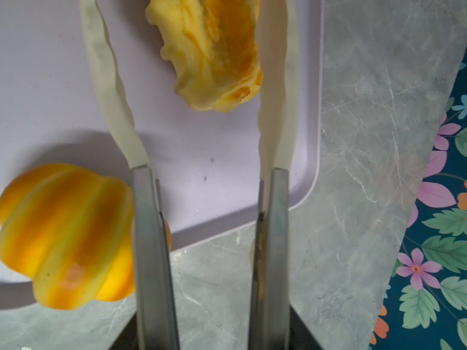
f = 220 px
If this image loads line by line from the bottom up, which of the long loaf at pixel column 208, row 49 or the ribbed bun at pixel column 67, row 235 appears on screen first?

The ribbed bun.

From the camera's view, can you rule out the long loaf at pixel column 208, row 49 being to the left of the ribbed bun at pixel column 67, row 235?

Yes.

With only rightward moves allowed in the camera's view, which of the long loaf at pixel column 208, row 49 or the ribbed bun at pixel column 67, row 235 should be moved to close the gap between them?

The ribbed bun.

